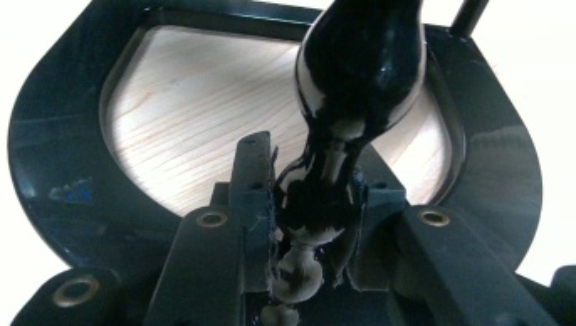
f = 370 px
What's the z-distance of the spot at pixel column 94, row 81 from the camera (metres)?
0.190

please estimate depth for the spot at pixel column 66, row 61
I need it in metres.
0.197

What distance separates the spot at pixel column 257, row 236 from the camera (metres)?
0.079

